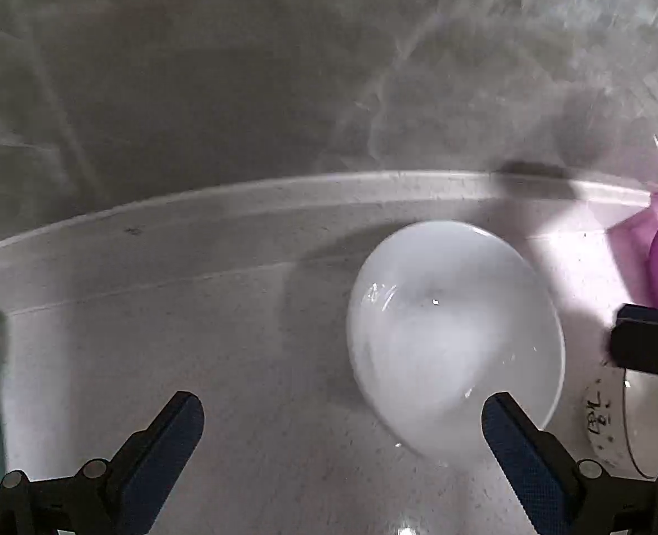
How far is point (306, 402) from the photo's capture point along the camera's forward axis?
0.562 feet

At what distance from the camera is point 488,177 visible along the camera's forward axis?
0.586ft

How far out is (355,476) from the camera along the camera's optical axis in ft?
0.502

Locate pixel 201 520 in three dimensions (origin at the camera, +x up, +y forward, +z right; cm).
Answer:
(-12.3, 13.0, -6.6)

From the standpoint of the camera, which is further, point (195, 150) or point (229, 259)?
point (229, 259)

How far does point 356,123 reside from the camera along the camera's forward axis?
13.1cm

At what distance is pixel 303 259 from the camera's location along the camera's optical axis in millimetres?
199

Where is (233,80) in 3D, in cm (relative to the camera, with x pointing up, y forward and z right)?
(6.2, 10.0, -3.2)

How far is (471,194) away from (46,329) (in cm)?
26.3

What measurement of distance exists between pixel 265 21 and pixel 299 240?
4.55 inches

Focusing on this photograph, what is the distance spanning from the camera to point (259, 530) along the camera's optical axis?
133 millimetres

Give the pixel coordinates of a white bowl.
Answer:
[454, 331]

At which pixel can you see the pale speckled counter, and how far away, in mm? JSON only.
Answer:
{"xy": [241, 359], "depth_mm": 177}

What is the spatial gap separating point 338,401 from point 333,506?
57 mm

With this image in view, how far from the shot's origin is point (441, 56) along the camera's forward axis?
105 millimetres

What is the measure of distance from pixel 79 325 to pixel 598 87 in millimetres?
307

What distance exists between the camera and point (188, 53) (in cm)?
8.5

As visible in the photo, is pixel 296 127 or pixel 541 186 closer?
pixel 296 127

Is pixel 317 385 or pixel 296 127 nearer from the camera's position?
pixel 296 127
